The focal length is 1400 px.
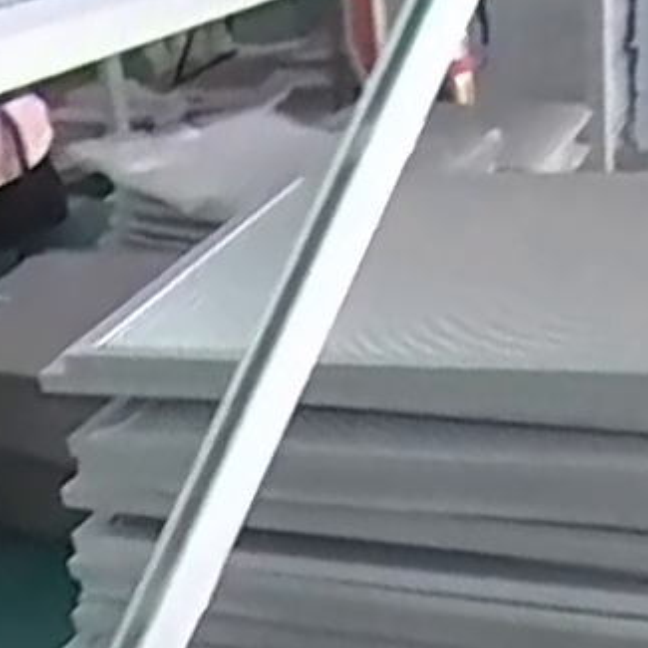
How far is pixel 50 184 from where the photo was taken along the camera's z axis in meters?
1.913

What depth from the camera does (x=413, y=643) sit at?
61.5 cm

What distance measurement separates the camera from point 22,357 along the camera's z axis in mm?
1272

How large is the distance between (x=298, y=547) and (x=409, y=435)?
0.074 meters

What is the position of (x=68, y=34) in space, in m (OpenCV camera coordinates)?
(-0.276, -0.314, 1.553)

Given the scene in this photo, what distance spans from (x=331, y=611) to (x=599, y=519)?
137 millimetres

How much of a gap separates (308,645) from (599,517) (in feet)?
0.522

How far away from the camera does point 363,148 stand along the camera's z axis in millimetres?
305

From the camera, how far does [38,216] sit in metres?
1.895

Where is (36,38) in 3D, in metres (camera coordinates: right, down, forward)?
(-0.314, -0.312, 1.569)

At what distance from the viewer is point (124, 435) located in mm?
633

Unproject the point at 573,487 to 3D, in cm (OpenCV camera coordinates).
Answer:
(10.0, 6.6, 55.5)

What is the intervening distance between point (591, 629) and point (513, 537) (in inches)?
1.93

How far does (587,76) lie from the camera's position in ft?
5.785

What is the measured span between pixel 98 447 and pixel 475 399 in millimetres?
179

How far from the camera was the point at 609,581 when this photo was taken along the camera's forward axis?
1.856 ft

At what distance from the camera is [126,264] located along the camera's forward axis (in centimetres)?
135.4
